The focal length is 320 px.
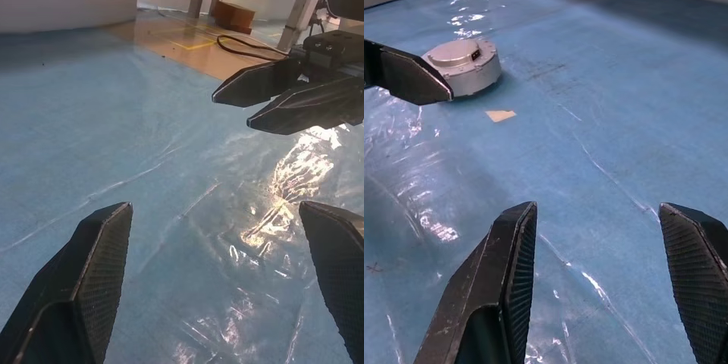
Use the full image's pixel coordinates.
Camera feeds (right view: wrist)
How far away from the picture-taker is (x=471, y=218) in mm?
236

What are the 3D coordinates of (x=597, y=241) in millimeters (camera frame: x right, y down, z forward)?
(34, 39, 208)

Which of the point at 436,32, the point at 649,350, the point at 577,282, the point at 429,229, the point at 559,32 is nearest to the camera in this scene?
the point at 649,350

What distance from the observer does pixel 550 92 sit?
1.149ft

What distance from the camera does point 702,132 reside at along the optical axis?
26.7 cm

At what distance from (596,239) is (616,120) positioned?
0.437 feet

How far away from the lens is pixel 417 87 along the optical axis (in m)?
0.184

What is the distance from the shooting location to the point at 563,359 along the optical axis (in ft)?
0.528

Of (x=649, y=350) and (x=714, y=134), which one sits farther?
(x=714, y=134)

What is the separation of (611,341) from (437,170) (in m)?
0.197

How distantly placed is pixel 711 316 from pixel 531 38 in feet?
1.536

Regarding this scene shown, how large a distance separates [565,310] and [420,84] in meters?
0.151

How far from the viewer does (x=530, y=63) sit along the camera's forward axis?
1.332 feet

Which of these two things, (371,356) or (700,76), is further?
(700,76)

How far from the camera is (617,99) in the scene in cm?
32.2

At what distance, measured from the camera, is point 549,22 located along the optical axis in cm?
49.9

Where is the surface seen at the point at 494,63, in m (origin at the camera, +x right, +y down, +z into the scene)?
(-0.058, -0.135, 0.364)
